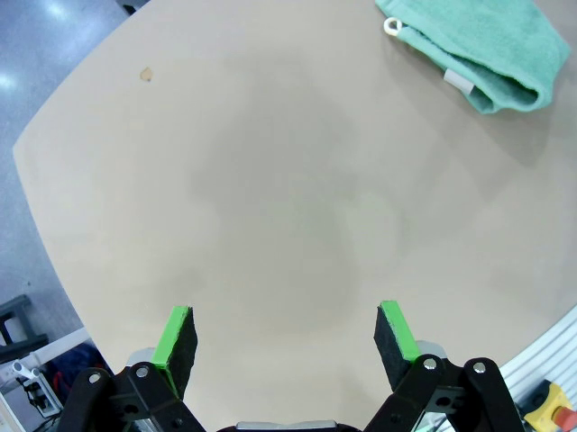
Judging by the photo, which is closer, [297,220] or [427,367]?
[427,367]

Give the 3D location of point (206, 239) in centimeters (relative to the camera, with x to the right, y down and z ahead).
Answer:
(-8.2, 1.8, 32.4)

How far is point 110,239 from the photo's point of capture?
34.1cm

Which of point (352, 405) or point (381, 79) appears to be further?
point (352, 405)

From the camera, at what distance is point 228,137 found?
1.032 feet

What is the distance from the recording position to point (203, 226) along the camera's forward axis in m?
0.323

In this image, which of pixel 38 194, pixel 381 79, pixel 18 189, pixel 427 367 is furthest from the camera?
pixel 18 189

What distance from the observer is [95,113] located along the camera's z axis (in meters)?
0.337

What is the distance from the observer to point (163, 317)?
1.103ft

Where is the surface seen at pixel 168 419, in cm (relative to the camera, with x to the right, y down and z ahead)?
(-3.2, 5.4, 7.3)

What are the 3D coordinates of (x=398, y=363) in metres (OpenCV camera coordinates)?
(0.039, 0.050, 0.103)

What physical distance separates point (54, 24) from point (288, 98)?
6.433 feet

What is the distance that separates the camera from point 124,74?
329 mm

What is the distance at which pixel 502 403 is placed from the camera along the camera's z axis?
0.228 ft

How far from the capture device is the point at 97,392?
0.080 metres

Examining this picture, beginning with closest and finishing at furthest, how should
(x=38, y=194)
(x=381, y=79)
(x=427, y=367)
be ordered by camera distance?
(x=427, y=367) < (x=381, y=79) < (x=38, y=194)

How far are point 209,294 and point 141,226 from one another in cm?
10.7

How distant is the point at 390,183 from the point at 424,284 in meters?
0.104

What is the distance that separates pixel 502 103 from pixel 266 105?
238 millimetres

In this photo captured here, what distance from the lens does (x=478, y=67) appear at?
0.273m

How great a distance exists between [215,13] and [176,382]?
35.9 cm

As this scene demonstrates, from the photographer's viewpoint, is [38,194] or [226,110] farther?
[38,194]

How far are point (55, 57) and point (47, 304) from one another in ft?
4.412
